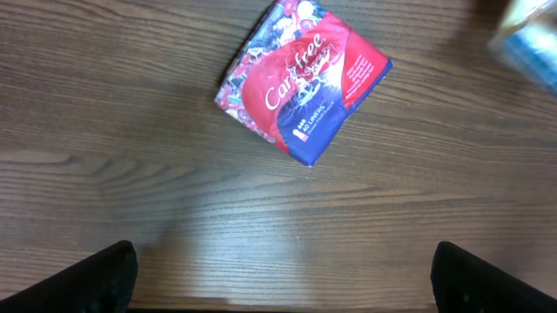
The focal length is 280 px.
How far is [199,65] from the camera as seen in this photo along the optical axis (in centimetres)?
29.6

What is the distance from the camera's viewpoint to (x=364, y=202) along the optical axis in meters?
0.369

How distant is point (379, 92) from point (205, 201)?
9.54 inches

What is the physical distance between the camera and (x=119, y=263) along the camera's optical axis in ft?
0.273

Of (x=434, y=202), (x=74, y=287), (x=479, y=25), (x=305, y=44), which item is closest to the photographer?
(x=74, y=287)

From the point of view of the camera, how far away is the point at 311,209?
1.190 ft

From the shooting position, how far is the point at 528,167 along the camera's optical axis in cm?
38.6

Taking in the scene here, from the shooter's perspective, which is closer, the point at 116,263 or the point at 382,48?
the point at 116,263

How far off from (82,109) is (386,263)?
0.428m

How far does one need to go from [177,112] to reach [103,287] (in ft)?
0.833

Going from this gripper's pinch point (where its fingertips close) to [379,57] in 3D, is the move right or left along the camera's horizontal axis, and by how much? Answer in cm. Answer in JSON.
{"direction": "right", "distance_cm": 9.3}

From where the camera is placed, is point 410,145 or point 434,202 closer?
point 410,145

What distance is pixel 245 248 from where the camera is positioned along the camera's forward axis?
1.203 feet

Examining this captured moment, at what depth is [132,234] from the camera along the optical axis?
341mm

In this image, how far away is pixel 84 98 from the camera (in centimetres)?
29.2

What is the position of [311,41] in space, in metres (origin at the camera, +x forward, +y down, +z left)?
(0.250, -0.103, -0.028)

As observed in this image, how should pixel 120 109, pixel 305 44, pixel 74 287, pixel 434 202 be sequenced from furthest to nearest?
1. pixel 434 202
2. pixel 120 109
3. pixel 305 44
4. pixel 74 287

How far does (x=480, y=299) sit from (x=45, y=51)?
374 mm

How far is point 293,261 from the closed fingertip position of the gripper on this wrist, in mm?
307

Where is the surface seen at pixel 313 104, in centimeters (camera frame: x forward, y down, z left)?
(26.0, -4.8, -3.1)

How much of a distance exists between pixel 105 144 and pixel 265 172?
7.04 inches

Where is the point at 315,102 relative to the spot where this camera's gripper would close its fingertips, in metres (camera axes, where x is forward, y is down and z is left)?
(0.164, -0.084, -0.034)

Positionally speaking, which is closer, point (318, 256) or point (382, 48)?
point (382, 48)

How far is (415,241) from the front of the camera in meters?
0.399

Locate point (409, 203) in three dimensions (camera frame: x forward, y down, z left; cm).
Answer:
(37.9, 6.3, -17.5)

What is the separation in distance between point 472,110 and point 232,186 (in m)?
0.312

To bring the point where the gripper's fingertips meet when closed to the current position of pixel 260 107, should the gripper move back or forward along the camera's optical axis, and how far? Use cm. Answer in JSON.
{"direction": "forward", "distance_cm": 16.6}
